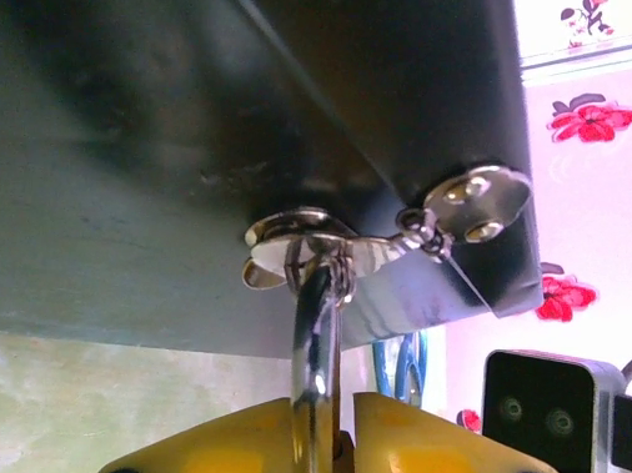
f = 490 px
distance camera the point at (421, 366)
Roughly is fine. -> about 488 millimetres
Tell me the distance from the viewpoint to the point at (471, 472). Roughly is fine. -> about 67 millimetres
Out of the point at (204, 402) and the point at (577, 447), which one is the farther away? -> the point at (204, 402)
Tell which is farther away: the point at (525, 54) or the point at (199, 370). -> the point at (525, 54)
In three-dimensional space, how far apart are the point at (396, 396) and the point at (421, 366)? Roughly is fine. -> about 102 millimetres
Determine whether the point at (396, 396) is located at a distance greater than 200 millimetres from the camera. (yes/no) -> yes
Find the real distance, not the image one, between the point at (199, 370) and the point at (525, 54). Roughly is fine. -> about 767 millimetres
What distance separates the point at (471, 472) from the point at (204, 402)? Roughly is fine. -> about 145 millimetres
